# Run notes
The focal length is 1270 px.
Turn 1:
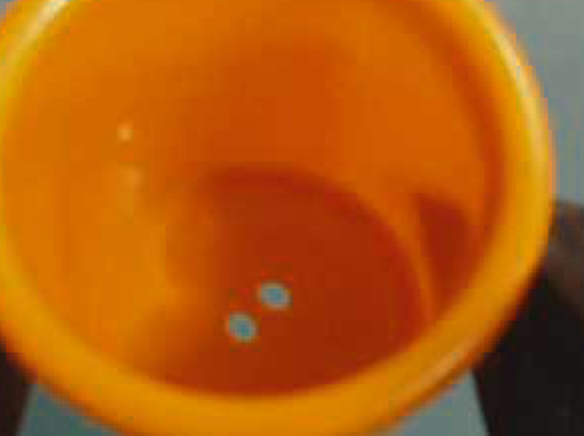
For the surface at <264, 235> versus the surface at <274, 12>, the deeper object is the surface at <264, 235>.
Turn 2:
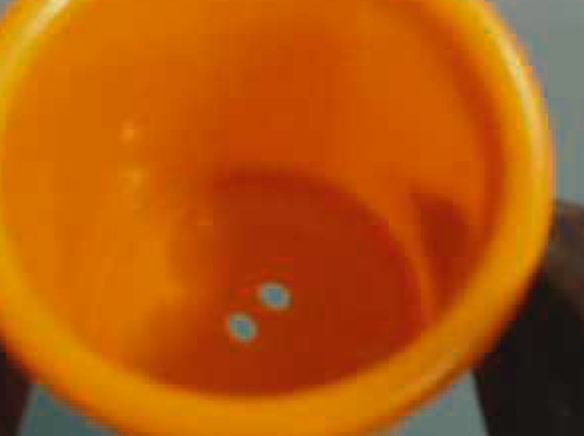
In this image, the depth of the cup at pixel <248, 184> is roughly 0.161 m.
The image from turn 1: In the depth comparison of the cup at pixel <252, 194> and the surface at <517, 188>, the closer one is the surface at <517, 188>.
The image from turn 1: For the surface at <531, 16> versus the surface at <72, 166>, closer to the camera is the surface at <72, 166>.
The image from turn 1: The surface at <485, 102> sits 0.123 m from the camera.
